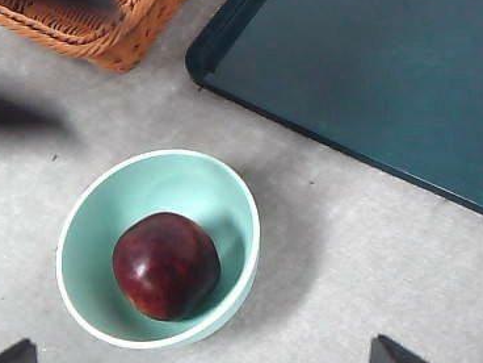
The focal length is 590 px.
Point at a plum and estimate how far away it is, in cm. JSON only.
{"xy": [164, 265], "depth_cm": 32.1}
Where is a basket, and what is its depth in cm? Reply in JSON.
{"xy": [146, 15], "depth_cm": 43.2}
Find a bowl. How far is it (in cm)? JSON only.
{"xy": [155, 182], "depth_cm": 37.8}
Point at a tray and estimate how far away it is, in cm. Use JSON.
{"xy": [403, 58], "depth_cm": 40.0}
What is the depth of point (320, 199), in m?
0.38
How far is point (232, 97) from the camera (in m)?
0.43
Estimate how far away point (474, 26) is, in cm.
39.4
